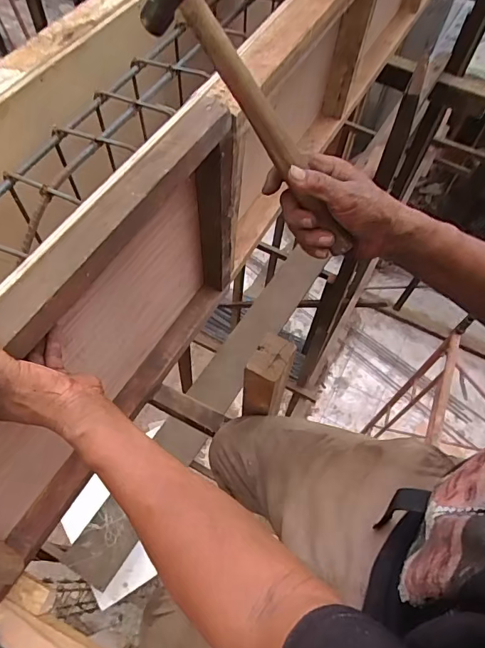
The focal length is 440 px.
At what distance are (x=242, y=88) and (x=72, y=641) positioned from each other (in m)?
0.745

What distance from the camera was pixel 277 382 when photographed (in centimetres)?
58.7

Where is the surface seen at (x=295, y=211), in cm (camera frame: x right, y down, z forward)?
(5.2, -10.9, 44.0)

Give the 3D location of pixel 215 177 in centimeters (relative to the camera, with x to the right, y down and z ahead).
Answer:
(-4.0, -20.7, 63.6)

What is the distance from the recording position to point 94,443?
1.204 feet

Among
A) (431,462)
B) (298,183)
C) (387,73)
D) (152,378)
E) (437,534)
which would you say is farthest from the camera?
(387,73)

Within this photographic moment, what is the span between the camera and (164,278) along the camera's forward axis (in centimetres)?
72.0

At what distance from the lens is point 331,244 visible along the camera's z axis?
1.504ft

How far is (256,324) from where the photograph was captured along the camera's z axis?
2.126 meters

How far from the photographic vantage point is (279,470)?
0.574 m

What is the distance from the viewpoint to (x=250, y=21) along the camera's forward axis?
822mm

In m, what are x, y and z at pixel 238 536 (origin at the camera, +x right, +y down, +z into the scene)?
(-0.003, 0.159, 0.321)

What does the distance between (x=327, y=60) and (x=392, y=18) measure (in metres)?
0.627

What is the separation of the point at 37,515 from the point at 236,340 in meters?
1.408

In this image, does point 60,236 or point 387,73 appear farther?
point 387,73

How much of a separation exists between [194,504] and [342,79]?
1057 millimetres

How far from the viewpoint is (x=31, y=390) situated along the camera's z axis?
37.1cm

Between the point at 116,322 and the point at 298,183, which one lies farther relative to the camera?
the point at 116,322

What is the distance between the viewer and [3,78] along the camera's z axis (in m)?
0.602

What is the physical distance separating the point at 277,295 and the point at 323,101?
1180 mm

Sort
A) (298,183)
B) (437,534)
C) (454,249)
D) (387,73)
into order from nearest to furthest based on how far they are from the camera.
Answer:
(437,534) → (298,183) → (454,249) → (387,73)

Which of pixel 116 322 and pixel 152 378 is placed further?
pixel 152 378

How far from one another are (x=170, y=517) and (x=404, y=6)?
63.85 inches
